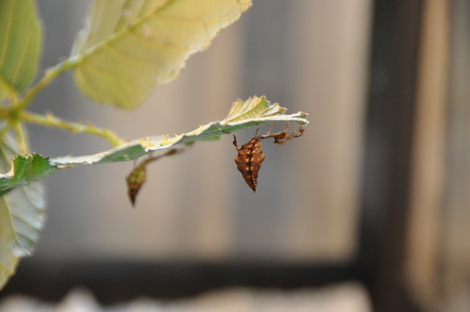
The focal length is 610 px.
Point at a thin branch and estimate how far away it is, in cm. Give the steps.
Location: (70, 126)
Edges: (17, 113), (126, 141)
Size in pixels = √((126 - 17)² + (141 - 113)²) = 113 px
True size ≈ 3.2 cm
Depth = focal length · true size / size in pixels = 610 · 3.2 / 113 = 17.3 cm
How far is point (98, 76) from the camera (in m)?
0.185
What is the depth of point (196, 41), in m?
0.164
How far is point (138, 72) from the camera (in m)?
0.178
